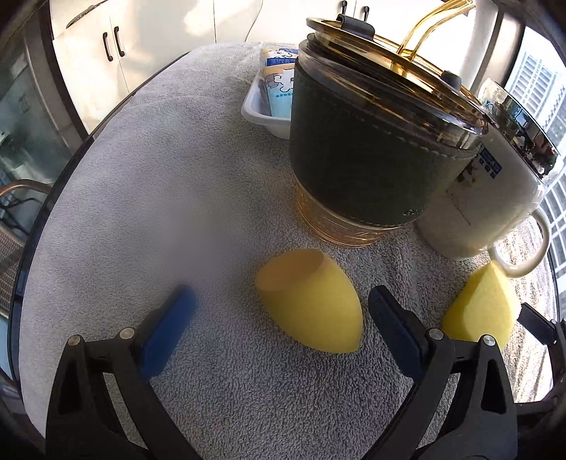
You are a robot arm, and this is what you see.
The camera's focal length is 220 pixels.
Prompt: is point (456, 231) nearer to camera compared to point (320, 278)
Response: No

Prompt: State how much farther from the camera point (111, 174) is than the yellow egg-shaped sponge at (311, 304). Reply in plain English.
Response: 75 mm, approximately.

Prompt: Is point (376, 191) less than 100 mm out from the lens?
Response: Yes

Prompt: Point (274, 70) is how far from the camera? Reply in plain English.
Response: Roughly 170 mm.

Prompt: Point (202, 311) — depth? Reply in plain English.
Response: Its depth is about 108 mm.

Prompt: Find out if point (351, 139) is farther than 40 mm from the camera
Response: Yes

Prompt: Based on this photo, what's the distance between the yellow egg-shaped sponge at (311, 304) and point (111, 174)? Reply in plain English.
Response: That's roughly 203 mm.

